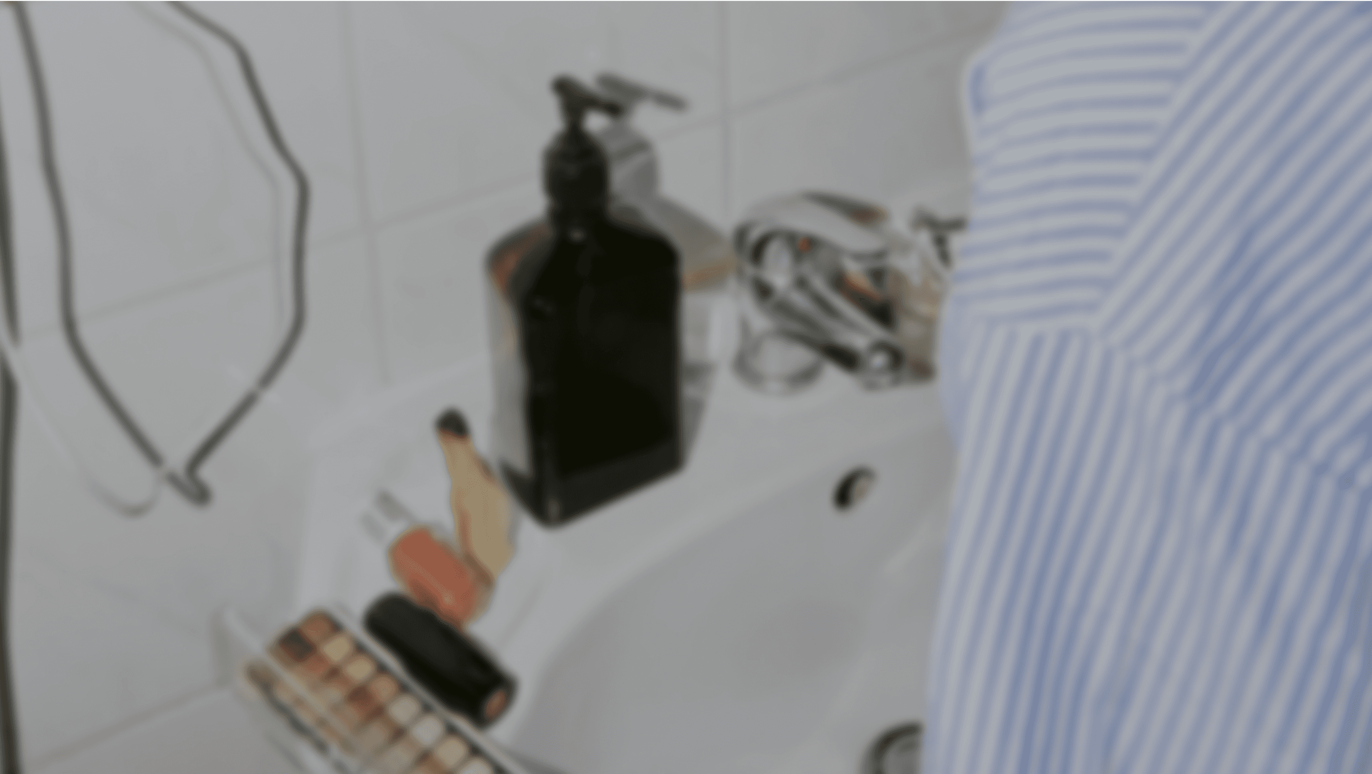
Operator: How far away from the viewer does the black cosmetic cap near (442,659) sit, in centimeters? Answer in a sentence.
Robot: Along the camera's viewing axis, the black cosmetic cap near (442,659) is 85.8 centimeters out.
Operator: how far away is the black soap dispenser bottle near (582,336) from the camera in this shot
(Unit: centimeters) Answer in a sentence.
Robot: Measured from the camera, the black soap dispenser bottle near (582,336) is 91.1 centimeters away.
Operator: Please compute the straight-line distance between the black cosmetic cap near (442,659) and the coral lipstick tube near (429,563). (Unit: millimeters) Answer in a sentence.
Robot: From the black cosmetic cap near (442,659) to the coral lipstick tube near (429,563) it is 56 millimeters.
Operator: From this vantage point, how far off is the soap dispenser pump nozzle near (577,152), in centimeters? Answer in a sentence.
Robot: The z-distance from the camera to the soap dispenser pump nozzle near (577,152) is 88.5 centimeters.
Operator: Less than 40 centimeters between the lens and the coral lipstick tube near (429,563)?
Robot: No
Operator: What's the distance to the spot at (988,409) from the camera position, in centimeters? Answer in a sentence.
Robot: From the lens, the spot at (988,409) is about 69.2 centimeters away.
